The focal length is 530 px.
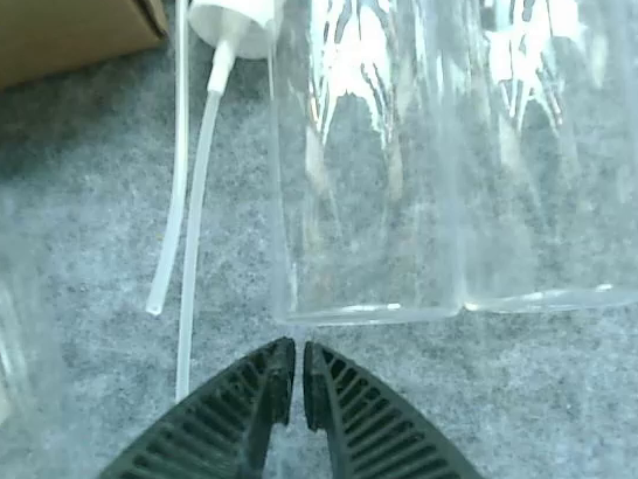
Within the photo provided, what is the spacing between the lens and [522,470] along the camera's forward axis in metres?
0.128

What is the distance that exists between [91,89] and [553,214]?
0.132m

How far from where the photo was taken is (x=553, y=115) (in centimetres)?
14.4

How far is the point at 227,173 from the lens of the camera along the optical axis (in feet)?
0.479

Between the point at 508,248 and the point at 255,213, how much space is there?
0.068 metres

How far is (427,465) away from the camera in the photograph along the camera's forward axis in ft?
0.280

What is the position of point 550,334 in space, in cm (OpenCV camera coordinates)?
(6.0, 2.5, 13.4)

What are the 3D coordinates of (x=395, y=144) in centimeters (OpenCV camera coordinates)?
(2.1, -2.6, 14.5)

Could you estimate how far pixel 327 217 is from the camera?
5.60 inches

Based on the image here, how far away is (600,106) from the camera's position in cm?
14.4

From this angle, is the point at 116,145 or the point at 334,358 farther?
the point at 116,145

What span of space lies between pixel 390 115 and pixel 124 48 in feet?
0.248

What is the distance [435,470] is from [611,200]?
94 mm

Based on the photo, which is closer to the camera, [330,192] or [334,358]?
[334,358]

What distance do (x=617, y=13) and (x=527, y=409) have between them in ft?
0.370

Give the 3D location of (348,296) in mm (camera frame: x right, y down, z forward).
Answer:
(8, 15, 138)

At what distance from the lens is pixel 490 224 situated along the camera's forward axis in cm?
13.9

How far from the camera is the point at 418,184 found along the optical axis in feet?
0.467

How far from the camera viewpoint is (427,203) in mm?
141

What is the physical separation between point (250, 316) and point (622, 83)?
120 mm
